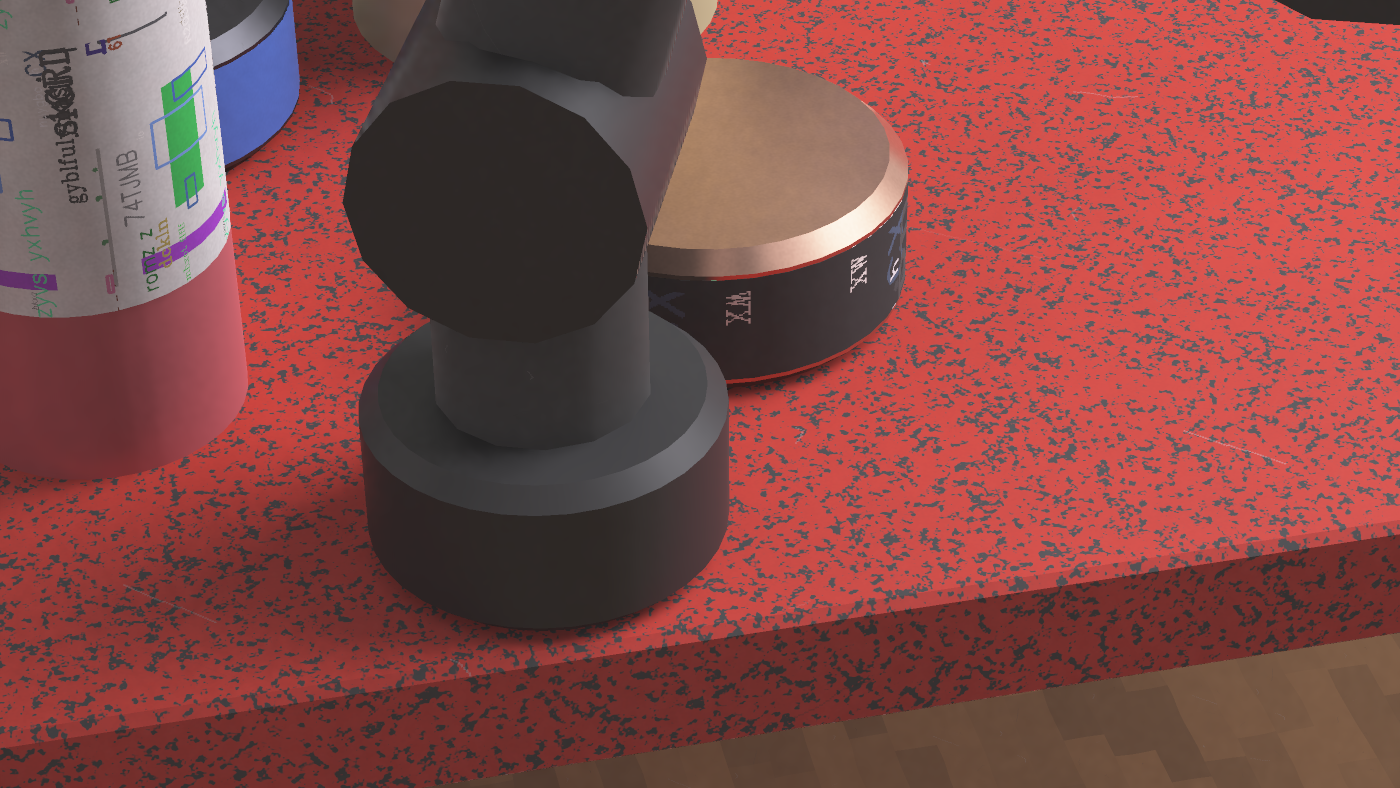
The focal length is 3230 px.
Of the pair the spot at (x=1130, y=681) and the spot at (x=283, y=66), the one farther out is the spot at (x=1130, y=681).
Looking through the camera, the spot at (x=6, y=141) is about 60.6 centimeters away.
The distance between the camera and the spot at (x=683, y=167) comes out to 68.1 centimeters.
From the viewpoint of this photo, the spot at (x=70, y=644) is 61.2 centimeters away.
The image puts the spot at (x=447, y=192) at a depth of 56.0 centimeters.
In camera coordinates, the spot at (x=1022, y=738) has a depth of 190.1 centimeters.
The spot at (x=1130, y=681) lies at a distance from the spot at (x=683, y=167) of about 130.6 centimeters.
